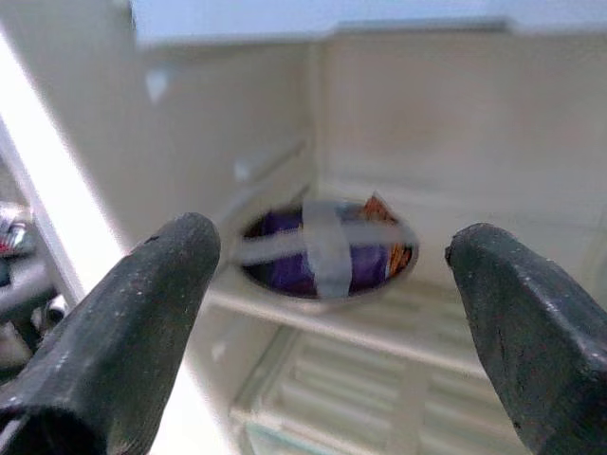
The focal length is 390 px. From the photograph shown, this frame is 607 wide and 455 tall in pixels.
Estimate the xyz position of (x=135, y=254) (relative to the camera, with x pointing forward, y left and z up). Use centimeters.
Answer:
(7.8, 3.4, -0.6)

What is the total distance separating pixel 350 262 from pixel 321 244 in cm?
3.0

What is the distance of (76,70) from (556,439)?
24.4 cm

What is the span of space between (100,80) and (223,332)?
24.5 centimetres

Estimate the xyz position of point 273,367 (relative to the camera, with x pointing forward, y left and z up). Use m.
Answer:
(0.436, 0.033, -0.161)

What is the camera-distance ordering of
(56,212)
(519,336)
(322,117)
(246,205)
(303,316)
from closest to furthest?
(519,336) < (56,212) < (303,316) < (246,205) < (322,117)

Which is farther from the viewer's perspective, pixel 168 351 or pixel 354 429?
pixel 354 429

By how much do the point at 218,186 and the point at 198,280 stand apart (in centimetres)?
24.7

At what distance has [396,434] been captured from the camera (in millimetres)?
360

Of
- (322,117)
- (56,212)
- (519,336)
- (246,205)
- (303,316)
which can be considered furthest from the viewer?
(322,117)

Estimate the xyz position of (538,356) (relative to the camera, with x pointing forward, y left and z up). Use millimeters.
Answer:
(66, -41, -23)

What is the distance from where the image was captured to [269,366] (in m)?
0.438

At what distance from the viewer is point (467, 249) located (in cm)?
9.3

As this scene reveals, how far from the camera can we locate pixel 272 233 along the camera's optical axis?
0.338 m

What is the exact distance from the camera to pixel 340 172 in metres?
0.474

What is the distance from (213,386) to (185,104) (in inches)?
10.36

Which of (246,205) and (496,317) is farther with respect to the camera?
(246,205)

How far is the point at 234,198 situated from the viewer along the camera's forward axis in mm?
350

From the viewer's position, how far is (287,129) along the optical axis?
0.413 metres

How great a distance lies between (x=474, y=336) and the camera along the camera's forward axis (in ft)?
0.298

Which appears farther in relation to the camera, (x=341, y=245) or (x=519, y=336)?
(x=341, y=245)

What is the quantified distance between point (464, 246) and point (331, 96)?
36.7cm

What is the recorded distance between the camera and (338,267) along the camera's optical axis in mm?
292
